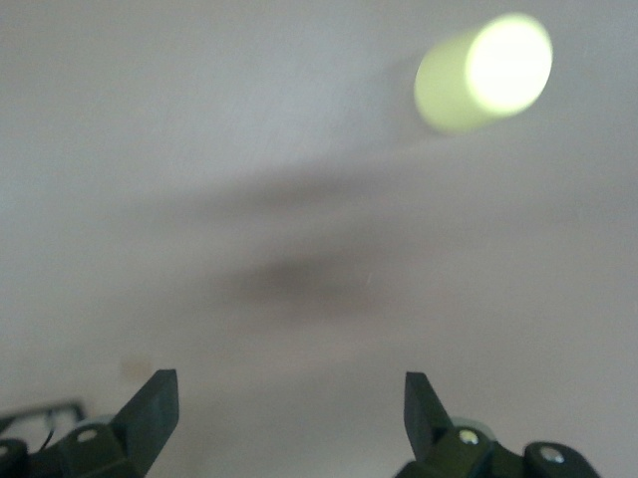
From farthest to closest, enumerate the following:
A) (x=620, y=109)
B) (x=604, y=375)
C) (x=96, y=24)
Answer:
(x=604, y=375)
(x=620, y=109)
(x=96, y=24)

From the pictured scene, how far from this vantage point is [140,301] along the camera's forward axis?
1.144 feet

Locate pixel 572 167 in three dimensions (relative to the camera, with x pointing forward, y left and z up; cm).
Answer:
(34.5, -22.7, 6.6)

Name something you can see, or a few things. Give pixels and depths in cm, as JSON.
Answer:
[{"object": "yellow cup", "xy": [485, 72], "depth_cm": 24.7}]

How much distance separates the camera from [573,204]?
35.3 cm

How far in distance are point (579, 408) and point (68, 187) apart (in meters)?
0.542

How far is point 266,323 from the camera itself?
361 mm

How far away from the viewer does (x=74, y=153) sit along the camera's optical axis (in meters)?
0.316

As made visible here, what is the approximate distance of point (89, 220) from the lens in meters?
0.329

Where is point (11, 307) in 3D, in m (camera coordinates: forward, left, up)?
(0.343, 0.278, -0.060)

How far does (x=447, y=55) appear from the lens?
0.275 metres

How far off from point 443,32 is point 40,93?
0.328 m

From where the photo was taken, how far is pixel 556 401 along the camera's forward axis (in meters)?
0.401

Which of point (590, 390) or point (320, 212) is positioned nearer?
point (320, 212)

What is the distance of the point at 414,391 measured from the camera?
0.434 ft

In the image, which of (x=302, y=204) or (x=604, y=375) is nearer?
(x=302, y=204)

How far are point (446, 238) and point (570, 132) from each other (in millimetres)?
142

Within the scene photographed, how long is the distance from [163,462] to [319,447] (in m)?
0.159
